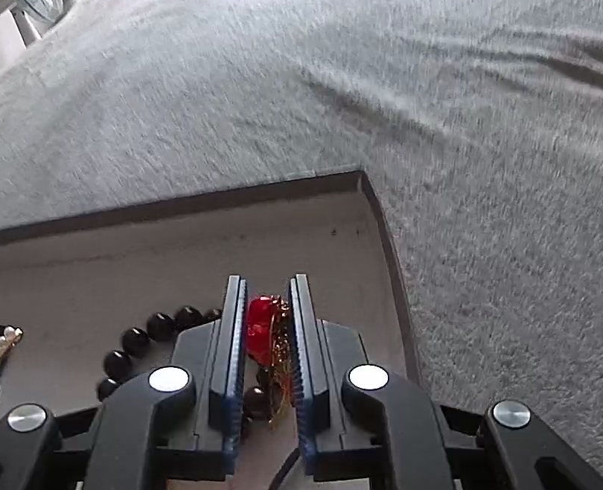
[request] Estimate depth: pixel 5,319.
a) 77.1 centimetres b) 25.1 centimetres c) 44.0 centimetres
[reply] b
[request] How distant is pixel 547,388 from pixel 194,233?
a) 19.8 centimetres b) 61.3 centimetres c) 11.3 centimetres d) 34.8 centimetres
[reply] a
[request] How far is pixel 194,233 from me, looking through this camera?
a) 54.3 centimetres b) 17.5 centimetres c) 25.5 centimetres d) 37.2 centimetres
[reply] c
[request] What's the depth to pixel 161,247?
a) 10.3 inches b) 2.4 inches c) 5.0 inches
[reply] a
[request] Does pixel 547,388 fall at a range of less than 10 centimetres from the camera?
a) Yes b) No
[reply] b
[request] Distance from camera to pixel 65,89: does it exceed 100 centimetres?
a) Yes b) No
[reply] b
